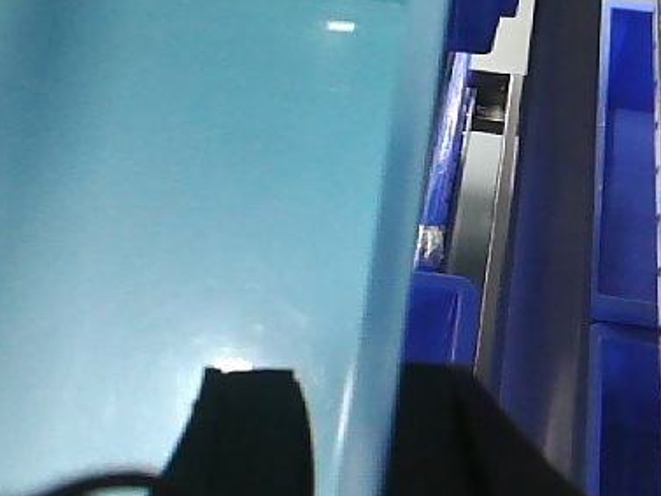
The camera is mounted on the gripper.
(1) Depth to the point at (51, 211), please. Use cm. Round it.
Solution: Approximately 21 cm.
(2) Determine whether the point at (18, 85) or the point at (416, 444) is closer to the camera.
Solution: Pretty sure it's the point at (416, 444).
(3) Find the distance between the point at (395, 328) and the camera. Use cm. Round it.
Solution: Estimated at 10 cm.
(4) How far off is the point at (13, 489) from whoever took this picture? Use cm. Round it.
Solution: The point at (13, 489) sits about 24 cm away.
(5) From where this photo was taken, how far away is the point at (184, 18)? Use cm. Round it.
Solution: Roughly 23 cm from the viewpoint.
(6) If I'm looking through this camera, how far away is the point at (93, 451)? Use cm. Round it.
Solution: Somewhere near 23 cm.
